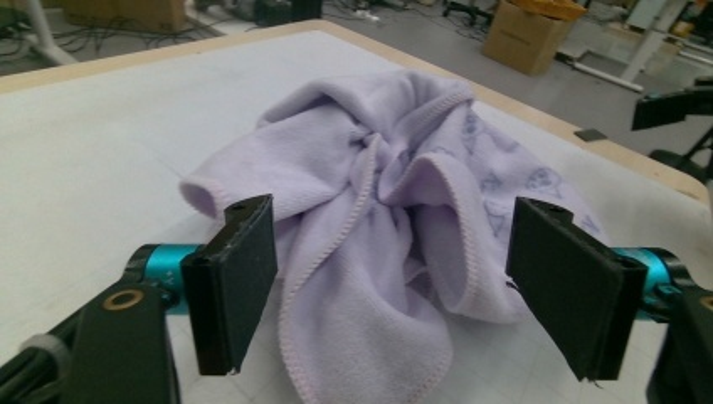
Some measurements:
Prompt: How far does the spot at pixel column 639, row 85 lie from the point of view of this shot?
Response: 2.75 m

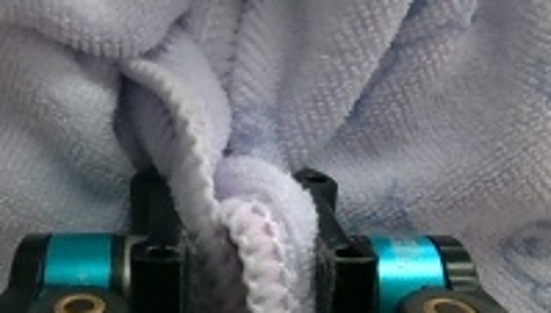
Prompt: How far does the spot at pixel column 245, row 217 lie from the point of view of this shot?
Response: 0.09 m

